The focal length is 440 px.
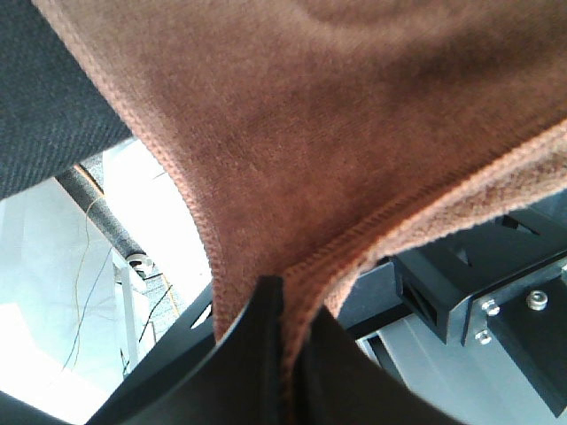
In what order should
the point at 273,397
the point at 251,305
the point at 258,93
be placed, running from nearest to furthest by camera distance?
the point at 273,397 < the point at 251,305 < the point at 258,93

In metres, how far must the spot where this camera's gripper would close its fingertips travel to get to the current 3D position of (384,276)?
0.20

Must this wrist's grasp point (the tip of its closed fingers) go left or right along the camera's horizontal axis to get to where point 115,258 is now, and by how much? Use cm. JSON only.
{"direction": "left", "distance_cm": 34.4}

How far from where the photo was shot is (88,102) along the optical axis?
0.445 ft

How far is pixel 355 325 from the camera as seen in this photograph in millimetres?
333

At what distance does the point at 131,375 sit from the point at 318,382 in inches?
9.69

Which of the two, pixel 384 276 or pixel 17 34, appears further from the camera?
pixel 384 276

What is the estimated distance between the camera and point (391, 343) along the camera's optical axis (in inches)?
13.61

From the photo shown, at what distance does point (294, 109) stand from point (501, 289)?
6.90 inches

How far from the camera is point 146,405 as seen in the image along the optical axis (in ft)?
0.85

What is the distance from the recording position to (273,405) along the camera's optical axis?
63mm

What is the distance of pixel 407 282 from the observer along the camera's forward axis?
0.986ft

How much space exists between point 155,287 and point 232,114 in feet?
3.17

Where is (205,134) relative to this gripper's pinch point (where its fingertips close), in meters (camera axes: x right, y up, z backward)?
(-0.024, 0.050, -0.018)

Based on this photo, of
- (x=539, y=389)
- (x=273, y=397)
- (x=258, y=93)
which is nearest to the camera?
(x=273, y=397)

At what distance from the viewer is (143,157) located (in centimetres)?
40.4

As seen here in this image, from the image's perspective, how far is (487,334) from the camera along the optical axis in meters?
0.27

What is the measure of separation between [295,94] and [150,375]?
0.21 metres

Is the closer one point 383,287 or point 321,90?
point 321,90

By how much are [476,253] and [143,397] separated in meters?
0.22

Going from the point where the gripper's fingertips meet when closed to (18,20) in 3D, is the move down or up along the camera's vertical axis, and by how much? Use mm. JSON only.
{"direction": "up", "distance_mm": 76}

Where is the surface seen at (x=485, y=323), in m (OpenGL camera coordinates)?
(0.121, -0.078, -0.263)

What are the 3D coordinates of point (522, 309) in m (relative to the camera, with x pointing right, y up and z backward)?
(0.135, -0.065, -0.248)

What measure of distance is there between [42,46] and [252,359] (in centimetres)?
10.1

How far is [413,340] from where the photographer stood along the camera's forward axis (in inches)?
13.45

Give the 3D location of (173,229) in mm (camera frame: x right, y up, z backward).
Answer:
(-114, -39, -461)

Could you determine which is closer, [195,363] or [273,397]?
[273,397]
